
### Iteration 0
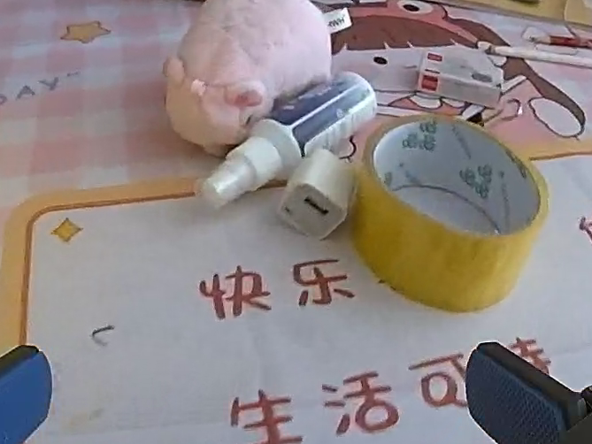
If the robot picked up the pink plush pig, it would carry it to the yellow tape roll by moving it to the right in the frame.

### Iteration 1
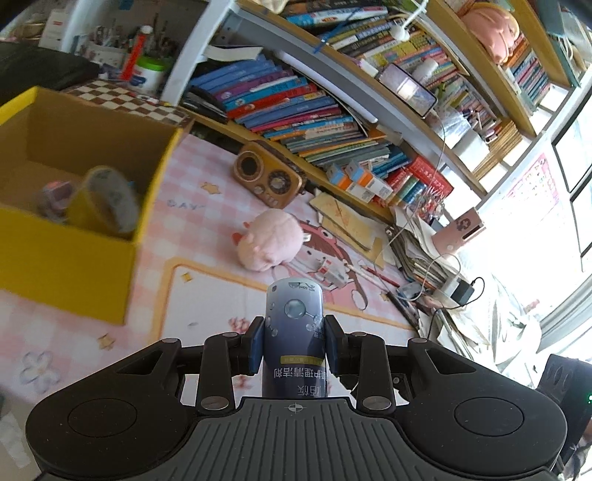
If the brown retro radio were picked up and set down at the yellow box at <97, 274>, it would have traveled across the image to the left.
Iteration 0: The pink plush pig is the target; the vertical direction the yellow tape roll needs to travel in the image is up.
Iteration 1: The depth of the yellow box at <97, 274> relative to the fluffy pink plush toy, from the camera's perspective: closer.
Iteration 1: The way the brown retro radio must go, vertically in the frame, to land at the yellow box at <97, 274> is down.
